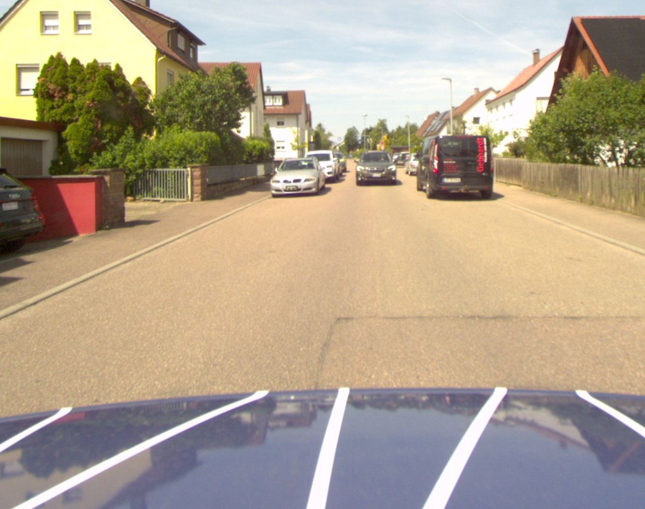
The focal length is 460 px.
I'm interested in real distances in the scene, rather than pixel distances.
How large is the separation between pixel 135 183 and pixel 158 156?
160cm

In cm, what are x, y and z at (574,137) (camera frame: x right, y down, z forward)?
(720, -331, 1248)

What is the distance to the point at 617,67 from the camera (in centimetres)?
2240

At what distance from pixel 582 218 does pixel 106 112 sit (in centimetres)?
1465

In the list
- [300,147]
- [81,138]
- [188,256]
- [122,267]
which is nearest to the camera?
[122,267]

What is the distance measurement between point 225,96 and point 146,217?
6489mm

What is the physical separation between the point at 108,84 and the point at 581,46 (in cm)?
2690

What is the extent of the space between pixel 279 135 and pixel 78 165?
4162 cm

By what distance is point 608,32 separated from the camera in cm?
2387

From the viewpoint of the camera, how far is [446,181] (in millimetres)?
13332

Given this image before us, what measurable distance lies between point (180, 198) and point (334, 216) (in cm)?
624

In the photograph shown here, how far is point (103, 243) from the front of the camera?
9.32 m

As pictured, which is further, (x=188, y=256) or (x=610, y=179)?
(x=610, y=179)

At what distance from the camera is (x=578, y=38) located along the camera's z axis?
2626cm

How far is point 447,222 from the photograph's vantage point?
10.6m

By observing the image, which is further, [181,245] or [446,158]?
[446,158]

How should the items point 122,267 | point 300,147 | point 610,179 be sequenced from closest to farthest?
point 122,267 < point 610,179 < point 300,147

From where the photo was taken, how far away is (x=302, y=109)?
54.3 m

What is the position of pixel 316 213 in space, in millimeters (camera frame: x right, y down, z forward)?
(-140, -1213, 12902)

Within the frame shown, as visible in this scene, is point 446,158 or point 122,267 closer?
point 122,267

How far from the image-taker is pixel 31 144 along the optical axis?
14.6 meters

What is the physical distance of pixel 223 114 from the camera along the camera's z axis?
1816 centimetres

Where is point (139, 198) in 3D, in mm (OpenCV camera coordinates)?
(-6152, -1996, 15959)
